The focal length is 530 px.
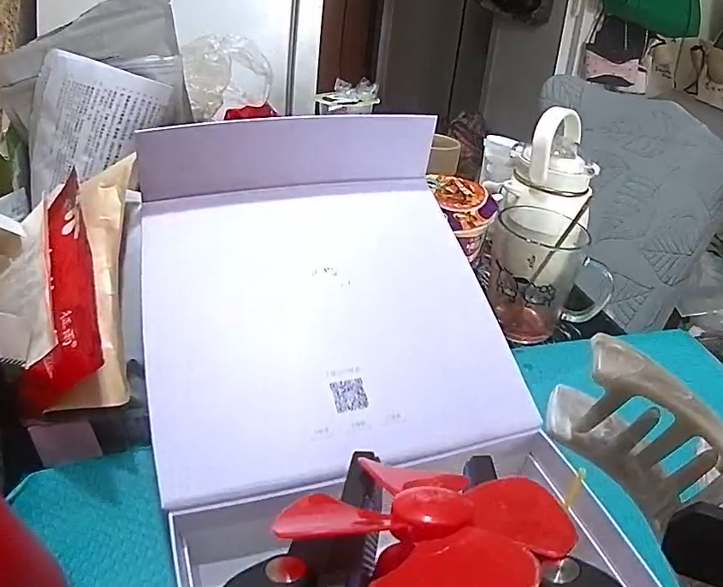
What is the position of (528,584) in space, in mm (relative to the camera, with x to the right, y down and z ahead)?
(24, 44, 67)

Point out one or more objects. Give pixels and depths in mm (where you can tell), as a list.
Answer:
- open white box [214,544]: 256 mm
- glass mug [538,285]
- white fridge [240,10]: 784 mm
- white jug [548,181]: 490 mm

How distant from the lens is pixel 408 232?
1.231ft

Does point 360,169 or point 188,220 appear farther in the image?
point 360,169

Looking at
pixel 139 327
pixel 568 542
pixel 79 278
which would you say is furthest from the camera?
pixel 139 327

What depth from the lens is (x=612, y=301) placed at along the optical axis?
720 mm

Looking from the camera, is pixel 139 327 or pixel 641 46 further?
pixel 641 46

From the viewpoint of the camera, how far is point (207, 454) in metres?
0.26

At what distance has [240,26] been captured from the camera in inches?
31.55

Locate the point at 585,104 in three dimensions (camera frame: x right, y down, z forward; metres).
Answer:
(0.388, -0.344, 0.831)

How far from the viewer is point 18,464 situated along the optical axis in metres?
0.28

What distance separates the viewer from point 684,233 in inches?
24.91

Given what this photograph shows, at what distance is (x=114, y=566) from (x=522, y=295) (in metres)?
0.38

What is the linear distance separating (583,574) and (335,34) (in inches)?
156.20

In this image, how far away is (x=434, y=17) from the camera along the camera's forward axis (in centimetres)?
296.5

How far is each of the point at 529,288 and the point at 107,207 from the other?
0.34 m

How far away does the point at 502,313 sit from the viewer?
472 mm

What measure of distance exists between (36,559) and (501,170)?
0.56 metres
